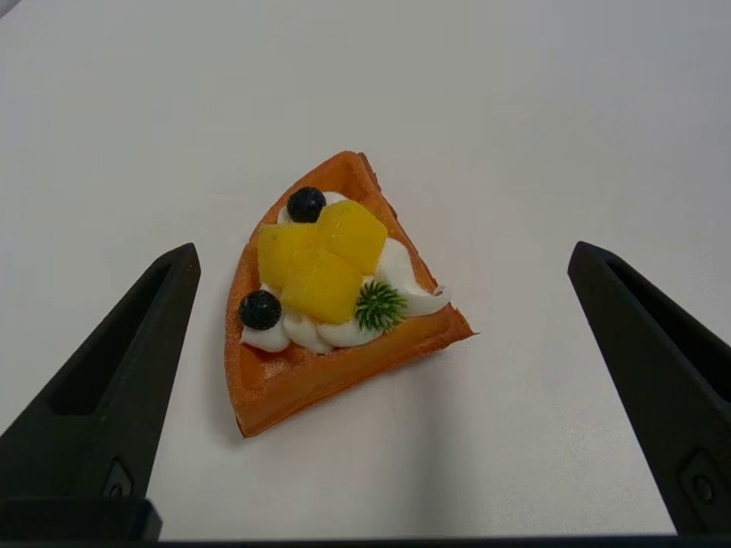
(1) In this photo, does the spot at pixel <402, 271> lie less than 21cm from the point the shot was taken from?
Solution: yes
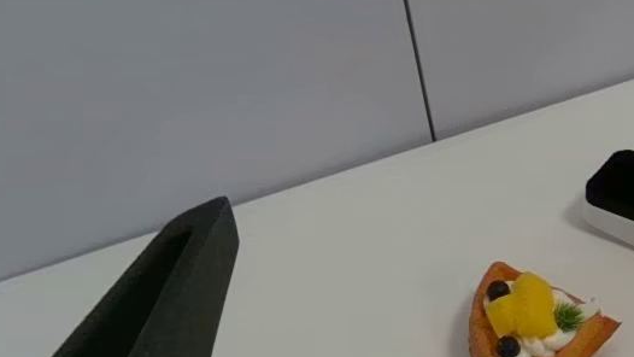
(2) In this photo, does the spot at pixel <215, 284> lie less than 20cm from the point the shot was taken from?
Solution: yes
